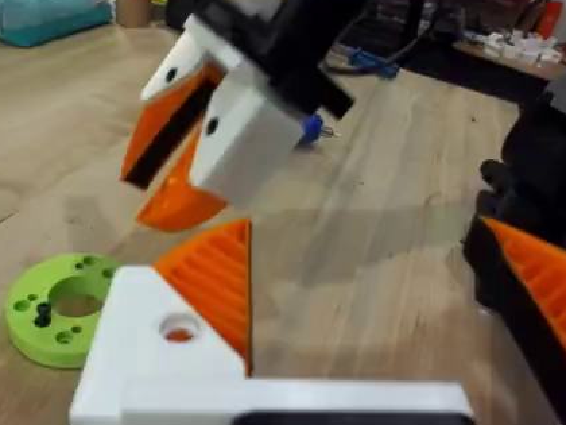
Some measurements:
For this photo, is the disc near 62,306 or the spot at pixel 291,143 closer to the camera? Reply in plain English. When the disc near 62,306 and the spot at pixel 291,143 are compared by distance to the camera, the closer is the spot at pixel 291,143.
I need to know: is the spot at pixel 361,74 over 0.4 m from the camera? Yes
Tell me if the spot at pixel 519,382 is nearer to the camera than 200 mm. No
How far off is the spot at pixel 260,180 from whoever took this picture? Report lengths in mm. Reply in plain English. In camera coordinates, the spot at pixel 260,180 has a depth of 243 mm.
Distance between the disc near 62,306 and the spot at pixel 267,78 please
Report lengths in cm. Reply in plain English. In the real scene, the disc near 62,306 and the spot at pixel 267,78 are separated by 21.4 cm, point to point.
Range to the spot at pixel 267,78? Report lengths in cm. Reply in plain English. Looking through the camera, the spot at pixel 267,78 is about 23.2 cm away.
